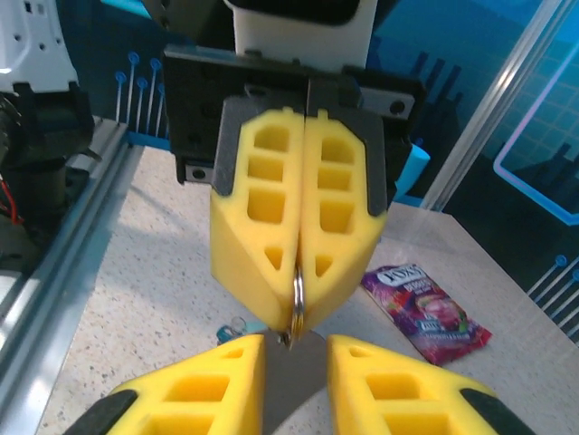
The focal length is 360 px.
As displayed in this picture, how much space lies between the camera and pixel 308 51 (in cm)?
13.0

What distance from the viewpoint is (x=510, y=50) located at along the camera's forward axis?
2.406ft

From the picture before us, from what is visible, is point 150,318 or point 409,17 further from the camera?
point 409,17

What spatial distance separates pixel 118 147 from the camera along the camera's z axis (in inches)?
24.32

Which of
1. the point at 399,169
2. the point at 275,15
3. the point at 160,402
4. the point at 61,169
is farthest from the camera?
the point at 61,169

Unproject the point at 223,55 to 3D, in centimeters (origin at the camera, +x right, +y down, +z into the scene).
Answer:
(-2.4, -5.8, 12.4)

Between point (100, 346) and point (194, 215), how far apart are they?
0.24 m

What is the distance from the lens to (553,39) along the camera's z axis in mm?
699

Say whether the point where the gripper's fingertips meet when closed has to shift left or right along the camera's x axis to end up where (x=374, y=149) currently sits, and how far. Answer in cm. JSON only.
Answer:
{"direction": "right", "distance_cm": 2.5}

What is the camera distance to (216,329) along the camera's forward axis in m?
0.36

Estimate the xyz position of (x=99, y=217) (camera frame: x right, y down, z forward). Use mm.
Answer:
(-246, -5, 453)

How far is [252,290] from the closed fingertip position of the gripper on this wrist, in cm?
2.0

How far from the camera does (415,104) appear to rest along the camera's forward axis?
0.14m

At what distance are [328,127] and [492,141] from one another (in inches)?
32.62

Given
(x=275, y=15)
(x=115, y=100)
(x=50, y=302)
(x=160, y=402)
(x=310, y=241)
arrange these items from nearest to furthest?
(x=160, y=402) → (x=310, y=241) → (x=275, y=15) → (x=50, y=302) → (x=115, y=100)

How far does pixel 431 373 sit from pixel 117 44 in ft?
2.32

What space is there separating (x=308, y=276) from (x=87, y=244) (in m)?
0.40

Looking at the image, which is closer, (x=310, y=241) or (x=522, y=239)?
(x=310, y=241)

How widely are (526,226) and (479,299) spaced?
21.7cm

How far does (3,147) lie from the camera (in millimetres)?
319

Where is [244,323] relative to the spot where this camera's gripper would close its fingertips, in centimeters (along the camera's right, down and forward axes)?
(-5.1, 7.4, 28.4)

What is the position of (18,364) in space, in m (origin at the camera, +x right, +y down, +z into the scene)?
(-0.213, 0.112, 0.274)

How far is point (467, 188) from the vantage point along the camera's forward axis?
2.750 ft

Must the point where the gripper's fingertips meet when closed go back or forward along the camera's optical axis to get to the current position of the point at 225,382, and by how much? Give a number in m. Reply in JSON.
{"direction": "back", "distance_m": 0.024}

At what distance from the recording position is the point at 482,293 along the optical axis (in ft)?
1.97

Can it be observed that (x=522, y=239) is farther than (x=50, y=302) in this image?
Yes

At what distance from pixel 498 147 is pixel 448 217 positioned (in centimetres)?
18.9
